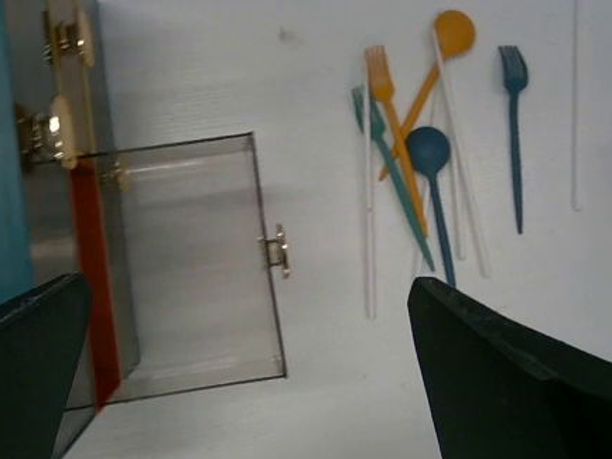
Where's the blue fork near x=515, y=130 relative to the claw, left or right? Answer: The lateral correction needed for the blue fork near x=515, y=130 is to the right.
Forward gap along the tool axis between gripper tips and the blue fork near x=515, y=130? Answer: For the fingertips to be even with the blue fork near x=515, y=130, the arm must advance 31.1 centimeters.
